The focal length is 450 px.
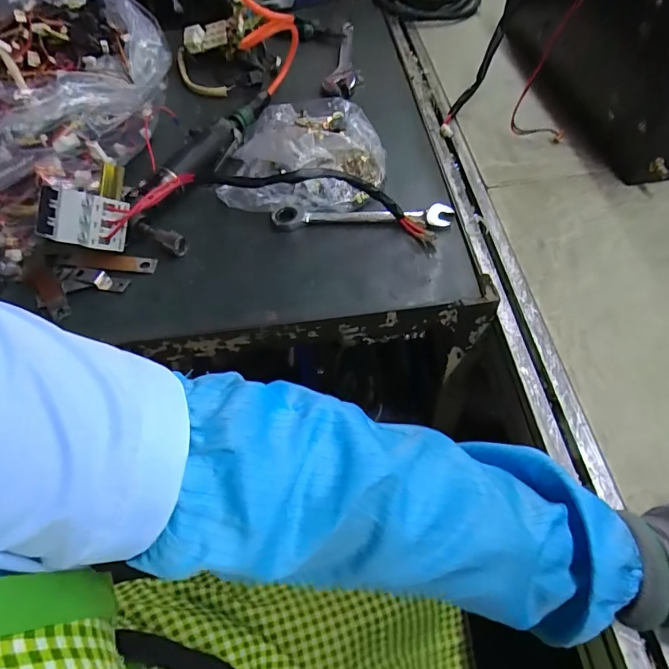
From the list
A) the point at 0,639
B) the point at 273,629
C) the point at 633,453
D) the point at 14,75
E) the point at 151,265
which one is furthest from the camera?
the point at 14,75

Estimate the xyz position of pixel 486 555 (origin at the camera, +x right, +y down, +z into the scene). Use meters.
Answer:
(0.080, 0.116, 0.237)

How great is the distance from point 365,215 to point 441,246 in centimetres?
9.5

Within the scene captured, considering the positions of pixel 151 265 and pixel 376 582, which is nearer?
pixel 376 582

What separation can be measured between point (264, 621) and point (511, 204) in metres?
0.501

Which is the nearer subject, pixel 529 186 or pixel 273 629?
pixel 273 629

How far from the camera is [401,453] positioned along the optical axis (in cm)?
23.8

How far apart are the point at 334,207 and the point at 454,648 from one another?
0.490 meters

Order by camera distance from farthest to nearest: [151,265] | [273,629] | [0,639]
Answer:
[151,265]
[273,629]
[0,639]

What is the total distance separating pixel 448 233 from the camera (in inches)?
18.90

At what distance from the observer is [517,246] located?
47.3 cm

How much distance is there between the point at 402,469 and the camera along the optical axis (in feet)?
0.748

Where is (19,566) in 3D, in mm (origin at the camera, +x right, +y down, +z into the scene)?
(-125, 93, 180)

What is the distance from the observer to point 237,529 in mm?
197

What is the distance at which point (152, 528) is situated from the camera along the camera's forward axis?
189 mm

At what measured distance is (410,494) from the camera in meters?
0.229

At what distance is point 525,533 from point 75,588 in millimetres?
222

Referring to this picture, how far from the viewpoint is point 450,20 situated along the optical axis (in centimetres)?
74.4

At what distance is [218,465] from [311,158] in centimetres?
39.8

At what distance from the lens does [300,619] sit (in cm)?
41.2

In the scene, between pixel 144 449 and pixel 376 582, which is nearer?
pixel 144 449

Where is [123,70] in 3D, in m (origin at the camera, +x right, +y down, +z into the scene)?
(-0.312, -0.390, 0.668)

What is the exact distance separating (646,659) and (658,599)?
5.9 centimetres
